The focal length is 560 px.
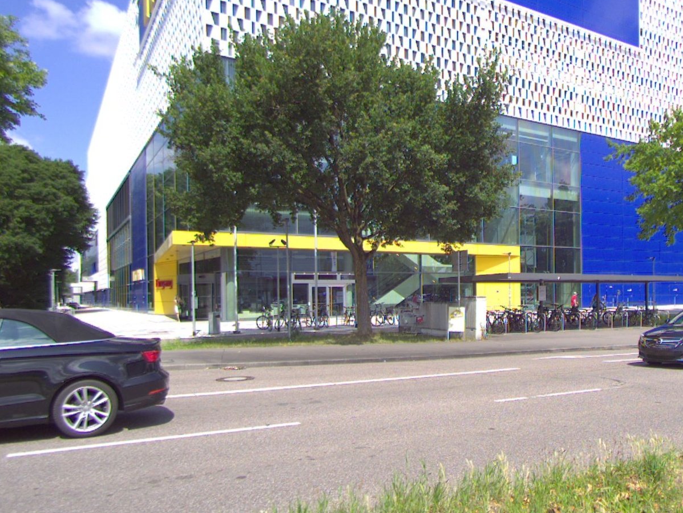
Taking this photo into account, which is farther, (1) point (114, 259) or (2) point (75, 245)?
(1) point (114, 259)

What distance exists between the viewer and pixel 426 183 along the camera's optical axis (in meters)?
17.7

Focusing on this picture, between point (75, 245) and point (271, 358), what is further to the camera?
point (75, 245)

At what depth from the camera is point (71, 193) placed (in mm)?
66387

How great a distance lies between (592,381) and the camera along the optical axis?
348 inches

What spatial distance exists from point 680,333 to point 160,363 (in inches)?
439

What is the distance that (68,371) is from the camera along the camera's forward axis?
636cm

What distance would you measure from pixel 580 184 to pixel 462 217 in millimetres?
31619

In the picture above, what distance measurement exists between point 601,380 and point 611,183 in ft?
155

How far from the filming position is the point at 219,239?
34.1 metres

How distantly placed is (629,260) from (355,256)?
4071 centimetres

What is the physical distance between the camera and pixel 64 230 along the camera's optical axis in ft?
218

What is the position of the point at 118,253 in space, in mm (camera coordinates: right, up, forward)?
(-28160, 294, 75025)

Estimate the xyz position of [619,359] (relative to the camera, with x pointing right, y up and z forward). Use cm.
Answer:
(659, -232, 1264)

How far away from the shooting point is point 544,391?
7806 mm

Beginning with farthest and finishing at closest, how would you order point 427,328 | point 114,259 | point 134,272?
1. point 114,259
2. point 134,272
3. point 427,328

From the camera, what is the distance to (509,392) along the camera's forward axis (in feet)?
25.7

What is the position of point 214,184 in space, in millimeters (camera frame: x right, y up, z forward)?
(-3613, 1991, 16850)

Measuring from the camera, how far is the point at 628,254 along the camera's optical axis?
51288 millimetres

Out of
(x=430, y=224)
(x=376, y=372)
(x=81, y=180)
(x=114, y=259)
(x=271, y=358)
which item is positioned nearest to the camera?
(x=376, y=372)

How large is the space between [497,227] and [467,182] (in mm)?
47325

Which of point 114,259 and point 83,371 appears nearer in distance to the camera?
point 83,371

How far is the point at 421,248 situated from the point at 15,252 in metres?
43.6
